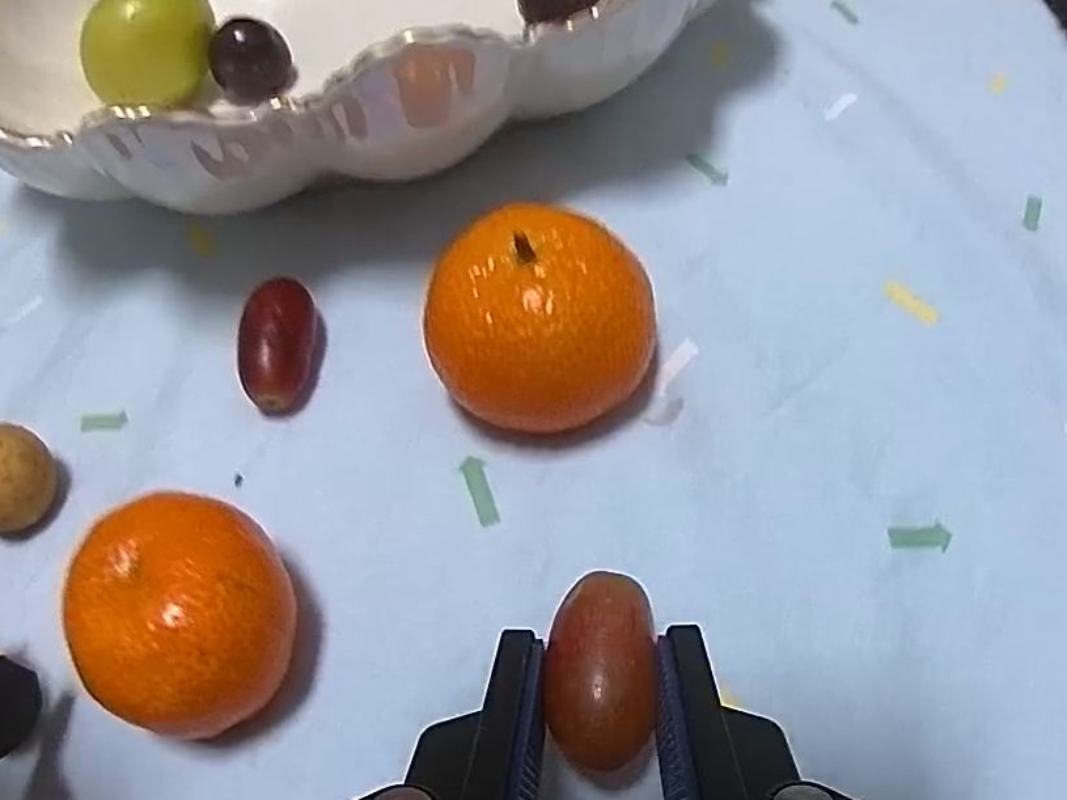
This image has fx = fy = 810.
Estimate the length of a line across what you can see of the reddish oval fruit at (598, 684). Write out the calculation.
Actual span ≈ 3.0 cm
Opposite edges: (598, 572), (598, 771)
Span in pixels = 771 − 572 = 199 px
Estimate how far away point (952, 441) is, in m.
0.160
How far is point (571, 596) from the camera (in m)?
0.122
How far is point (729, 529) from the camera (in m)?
0.154
